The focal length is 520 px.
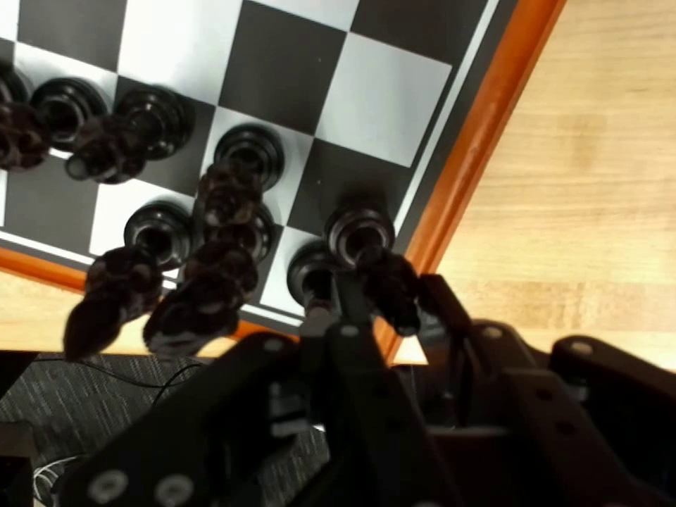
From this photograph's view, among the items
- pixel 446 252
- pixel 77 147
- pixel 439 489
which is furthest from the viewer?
pixel 446 252

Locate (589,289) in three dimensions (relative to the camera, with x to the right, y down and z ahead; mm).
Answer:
(117, 17, 251)

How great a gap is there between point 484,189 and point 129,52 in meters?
0.155

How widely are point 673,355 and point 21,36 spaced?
32.3 centimetres

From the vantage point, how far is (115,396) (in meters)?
1.504

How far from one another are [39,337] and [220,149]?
16.2 cm

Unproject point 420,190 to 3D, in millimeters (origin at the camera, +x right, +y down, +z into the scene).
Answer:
(33, -25, 210)

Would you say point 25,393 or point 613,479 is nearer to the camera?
point 613,479

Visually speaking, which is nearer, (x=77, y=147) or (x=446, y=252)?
(x=77, y=147)

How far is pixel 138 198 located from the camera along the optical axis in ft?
0.702

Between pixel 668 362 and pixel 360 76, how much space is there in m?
0.209

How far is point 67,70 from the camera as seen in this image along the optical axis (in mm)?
192

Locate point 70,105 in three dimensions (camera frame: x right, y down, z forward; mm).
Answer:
(-100, -55, 186)

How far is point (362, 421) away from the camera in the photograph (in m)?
0.089

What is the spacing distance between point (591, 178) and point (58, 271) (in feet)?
0.791

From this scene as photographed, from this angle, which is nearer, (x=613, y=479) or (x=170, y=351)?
(x=613, y=479)

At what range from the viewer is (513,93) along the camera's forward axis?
0.200 m

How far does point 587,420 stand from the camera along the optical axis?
93 millimetres

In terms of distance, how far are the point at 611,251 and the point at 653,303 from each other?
0.037 metres

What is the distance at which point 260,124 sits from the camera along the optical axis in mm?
200

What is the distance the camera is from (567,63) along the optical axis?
8.24 inches

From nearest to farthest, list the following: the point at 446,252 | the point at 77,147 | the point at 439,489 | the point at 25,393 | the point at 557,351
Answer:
the point at 439,489, the point at 557,351, the point at 77,147, the point at 446,252, the point at 25,393

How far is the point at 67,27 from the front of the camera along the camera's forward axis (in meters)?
0.186
